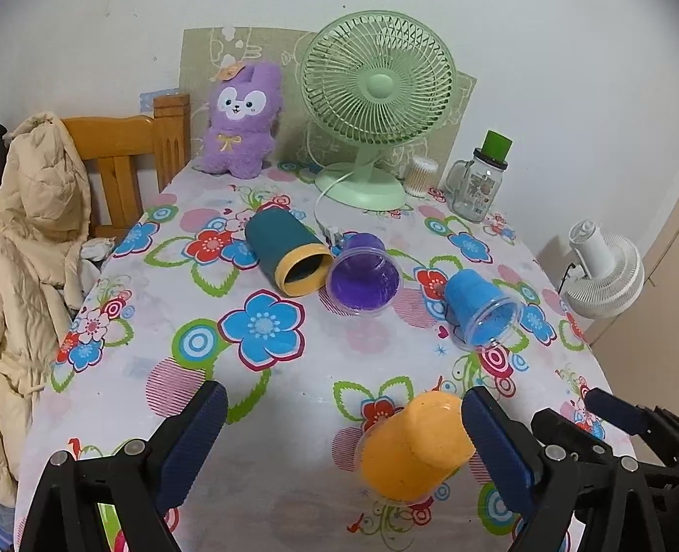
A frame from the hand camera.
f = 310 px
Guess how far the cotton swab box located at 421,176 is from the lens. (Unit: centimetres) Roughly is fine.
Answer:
58 centimetres
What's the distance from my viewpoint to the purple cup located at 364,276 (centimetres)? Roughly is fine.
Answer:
38 centimetres
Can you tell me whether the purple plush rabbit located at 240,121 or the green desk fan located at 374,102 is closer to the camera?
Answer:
the green desk fan
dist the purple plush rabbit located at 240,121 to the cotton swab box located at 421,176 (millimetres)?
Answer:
364 millimetres
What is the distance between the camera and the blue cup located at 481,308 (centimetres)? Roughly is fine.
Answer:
29 centimetres
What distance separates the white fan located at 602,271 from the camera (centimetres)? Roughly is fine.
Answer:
62 centimetres
